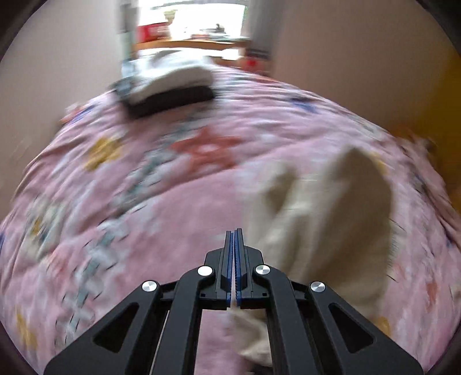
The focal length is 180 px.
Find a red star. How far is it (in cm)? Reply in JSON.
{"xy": [194, 146], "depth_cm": 40.5}
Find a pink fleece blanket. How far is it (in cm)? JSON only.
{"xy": [124, 202], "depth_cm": 31.0}
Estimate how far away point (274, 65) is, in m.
1.188
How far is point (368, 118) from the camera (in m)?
1.110
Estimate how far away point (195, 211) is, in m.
0.321
